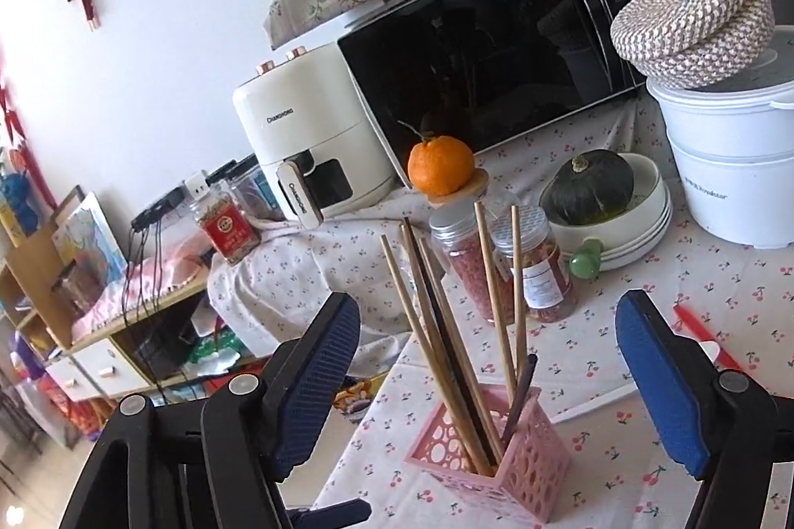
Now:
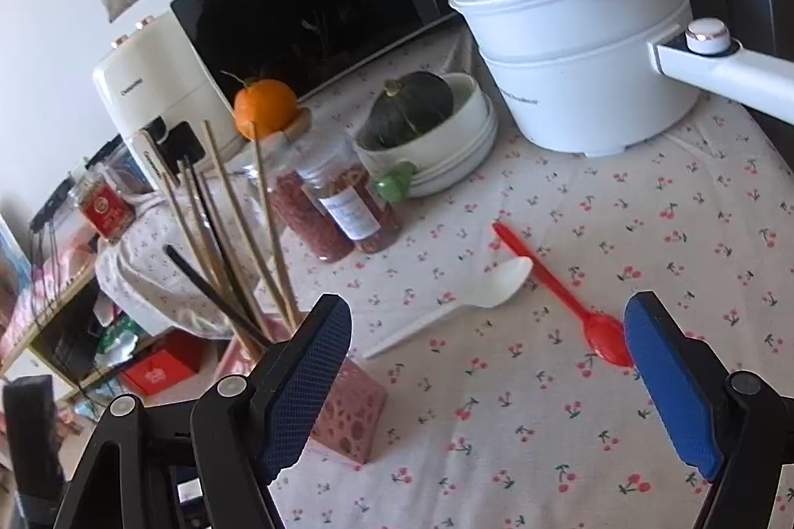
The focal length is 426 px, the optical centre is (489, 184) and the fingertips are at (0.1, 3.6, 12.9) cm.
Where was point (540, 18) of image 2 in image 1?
[744, 125]
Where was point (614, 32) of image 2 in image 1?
out of view
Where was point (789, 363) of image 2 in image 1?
out of view
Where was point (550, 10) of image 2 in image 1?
[755, 118]
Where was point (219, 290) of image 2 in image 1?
[433, 360]
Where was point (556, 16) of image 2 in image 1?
[759, 125]
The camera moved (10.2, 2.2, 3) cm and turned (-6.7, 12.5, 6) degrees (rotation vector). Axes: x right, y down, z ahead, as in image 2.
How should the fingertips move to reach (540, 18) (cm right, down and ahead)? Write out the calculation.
Same point in image 1: (744, 125)
Lens distortion: too large to triangulate
Depth ≈ 32.1 cm
Right of the camera ≈ 4.1 cm
Down from the camera ≈ -13.3 cm
From the fingertips = (right, down, depth) - fingertips = (4.1, -13.3, 32.1) - (0.1, 3.6, 12.9) = (4.0, -16.9, 19.2) cm
Between the fingers? no
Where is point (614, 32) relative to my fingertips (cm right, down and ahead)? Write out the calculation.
Same point in image 1: out of view, so can't triangulate
Depth ≈ 31.9 cm
Right of the camera ≈ 10.1 cm
Down from the camera ≈ -12.3 cm
From the fingertips = (right, down, depth) - fingertips = (10.1, -12.3, 31.9) - (0.1, 3.6, 12.9) = (10.0, -15.9, 19.0) cm
Between the fingers? no
